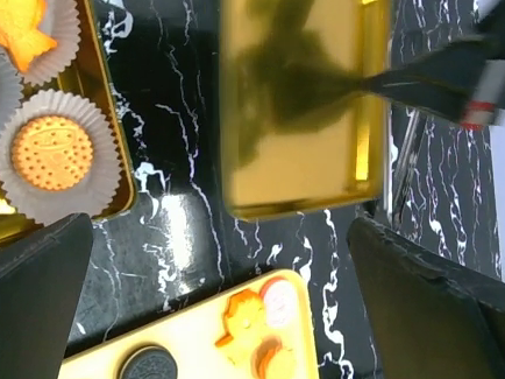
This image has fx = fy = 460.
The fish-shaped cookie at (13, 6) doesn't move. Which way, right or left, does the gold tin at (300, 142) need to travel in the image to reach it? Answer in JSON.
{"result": "left"}

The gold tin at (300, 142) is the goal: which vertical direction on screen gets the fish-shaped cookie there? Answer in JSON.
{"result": "down"}

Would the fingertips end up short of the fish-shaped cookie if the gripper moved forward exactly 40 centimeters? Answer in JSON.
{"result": false}

